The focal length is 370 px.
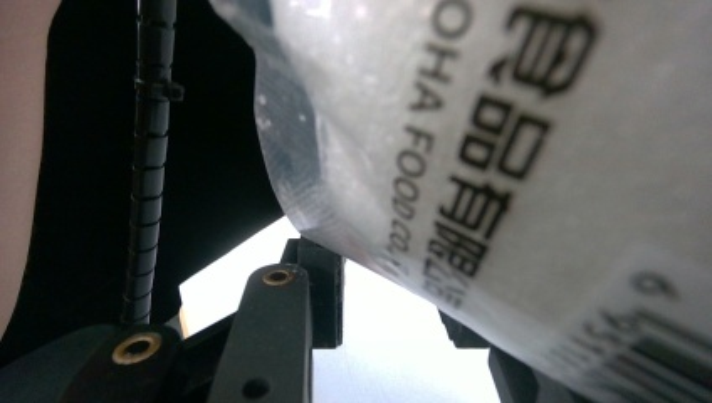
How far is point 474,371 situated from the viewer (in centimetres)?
22.5

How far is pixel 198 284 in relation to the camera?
0.39m

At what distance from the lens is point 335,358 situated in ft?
0.88

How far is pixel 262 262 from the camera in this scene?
380 millimetres

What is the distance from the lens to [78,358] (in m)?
0.25

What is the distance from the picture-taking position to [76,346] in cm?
26.0

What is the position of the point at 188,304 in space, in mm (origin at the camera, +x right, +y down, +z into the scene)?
(-172, 108, 377)

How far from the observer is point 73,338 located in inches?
10.61

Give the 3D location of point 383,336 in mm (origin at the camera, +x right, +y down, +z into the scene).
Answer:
(21, 99, 267)

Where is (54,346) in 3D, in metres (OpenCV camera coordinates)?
(-0.224, 0.109, 0.270)

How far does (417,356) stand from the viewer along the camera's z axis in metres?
0.25

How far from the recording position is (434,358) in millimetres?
241
